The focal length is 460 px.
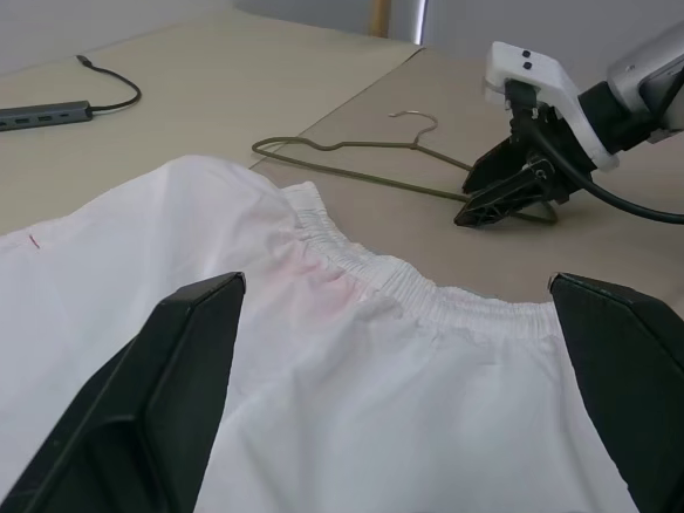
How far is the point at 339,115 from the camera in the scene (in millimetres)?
511

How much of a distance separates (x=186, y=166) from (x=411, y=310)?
6.99 inches

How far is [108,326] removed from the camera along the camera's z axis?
246 mm

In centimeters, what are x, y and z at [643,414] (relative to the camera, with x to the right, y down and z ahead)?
(4.8, 2.5, 7.0)

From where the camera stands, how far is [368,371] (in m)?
0.238

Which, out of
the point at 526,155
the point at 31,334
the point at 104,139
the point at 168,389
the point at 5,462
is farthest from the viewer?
the point at 104,139

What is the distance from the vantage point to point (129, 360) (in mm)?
67

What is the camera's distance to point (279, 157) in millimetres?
426

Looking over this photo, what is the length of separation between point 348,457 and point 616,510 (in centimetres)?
11.6

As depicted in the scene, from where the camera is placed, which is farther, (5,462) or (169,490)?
(5,462)

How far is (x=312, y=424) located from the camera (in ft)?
0.683

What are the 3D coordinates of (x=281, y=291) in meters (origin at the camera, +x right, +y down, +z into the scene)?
(-0.035, 0.020, 0.268)

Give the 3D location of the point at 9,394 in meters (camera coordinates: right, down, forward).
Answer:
(-0.156, 0.065, 0.216)

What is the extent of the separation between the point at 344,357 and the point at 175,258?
0.121 metres

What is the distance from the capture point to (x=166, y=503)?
0.069 meters

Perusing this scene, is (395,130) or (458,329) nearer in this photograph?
(458,329)

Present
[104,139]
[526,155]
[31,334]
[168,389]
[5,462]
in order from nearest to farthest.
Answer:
[168,389] < [5,462] < [31,334] < [526,155] < [104,139]

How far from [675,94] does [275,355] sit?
279 mm

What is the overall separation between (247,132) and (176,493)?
436 mm

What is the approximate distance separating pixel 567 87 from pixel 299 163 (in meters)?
0.225

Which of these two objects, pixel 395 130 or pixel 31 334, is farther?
pixel 395 130

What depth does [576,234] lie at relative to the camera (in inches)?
13.87

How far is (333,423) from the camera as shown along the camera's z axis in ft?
0.699
